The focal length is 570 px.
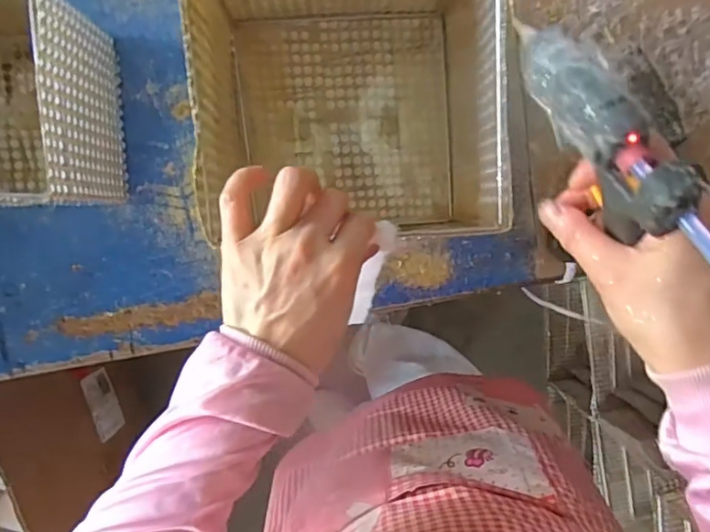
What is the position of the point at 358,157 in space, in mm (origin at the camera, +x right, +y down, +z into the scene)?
(6, -106, 584)

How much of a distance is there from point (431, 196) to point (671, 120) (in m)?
0.243

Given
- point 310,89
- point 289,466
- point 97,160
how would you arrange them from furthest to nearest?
1. point 289,466
2. point 310,89
3. point 97,160

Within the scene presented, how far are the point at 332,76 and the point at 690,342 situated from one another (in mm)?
426

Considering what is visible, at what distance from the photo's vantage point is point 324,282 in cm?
32.6

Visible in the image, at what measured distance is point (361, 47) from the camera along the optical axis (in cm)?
58.3

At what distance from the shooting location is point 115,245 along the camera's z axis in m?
0.589

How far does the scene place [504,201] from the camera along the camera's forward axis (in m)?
0.392

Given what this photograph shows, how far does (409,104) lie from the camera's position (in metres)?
0.581

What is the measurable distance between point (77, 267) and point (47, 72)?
0.210 metres

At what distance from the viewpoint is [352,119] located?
22.87 inches

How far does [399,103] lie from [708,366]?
15.81 inches

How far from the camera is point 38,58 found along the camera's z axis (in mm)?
437

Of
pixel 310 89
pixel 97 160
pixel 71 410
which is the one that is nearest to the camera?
pixel 97 160

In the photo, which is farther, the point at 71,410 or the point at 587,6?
the point at 71,410

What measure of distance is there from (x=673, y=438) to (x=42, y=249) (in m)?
0.577

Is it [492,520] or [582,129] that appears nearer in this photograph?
[582,129]

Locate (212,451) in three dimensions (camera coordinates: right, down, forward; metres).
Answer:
(-0.077, 0.102, 0.307)

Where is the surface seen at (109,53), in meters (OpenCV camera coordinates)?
(-0.232, -0.200, 0.579)

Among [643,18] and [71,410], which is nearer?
[643,18]

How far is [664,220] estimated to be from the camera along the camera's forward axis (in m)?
0.239

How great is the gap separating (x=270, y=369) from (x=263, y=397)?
16 mm

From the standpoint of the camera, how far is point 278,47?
0.587 metres
